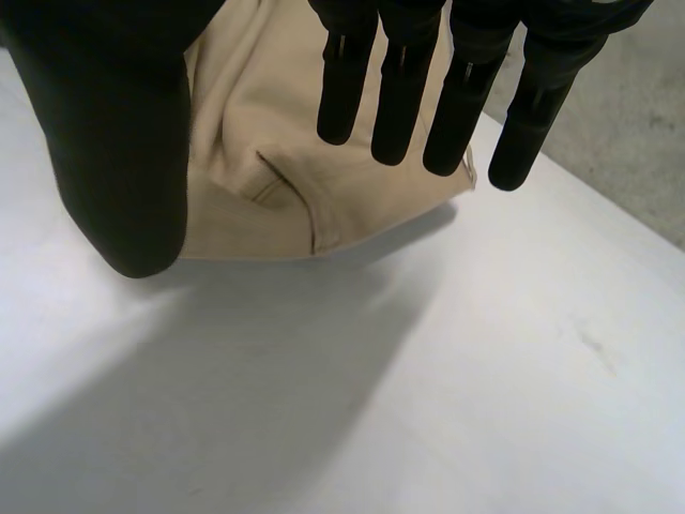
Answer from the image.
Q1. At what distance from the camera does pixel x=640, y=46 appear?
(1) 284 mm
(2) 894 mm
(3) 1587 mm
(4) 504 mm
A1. 4

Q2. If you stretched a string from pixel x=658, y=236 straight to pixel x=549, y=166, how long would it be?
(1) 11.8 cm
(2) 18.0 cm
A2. 2

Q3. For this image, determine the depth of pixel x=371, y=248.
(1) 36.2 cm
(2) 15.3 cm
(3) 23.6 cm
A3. 1

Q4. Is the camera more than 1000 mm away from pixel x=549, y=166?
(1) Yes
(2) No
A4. 2

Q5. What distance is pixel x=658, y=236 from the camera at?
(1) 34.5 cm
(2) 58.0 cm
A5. 2

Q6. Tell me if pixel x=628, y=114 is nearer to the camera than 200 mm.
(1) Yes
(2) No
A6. 2

